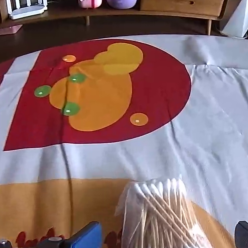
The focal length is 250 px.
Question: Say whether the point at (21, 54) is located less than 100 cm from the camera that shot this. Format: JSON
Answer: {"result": false}

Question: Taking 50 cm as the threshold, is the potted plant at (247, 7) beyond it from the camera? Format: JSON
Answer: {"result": true}

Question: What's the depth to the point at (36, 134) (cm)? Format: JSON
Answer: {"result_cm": 24.6}

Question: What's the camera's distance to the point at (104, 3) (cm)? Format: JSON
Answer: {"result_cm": 139.9}

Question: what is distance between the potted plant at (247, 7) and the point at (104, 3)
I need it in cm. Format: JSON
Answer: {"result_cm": 88.5}

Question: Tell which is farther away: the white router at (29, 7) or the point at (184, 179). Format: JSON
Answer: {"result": "white router at (29, 7)"}

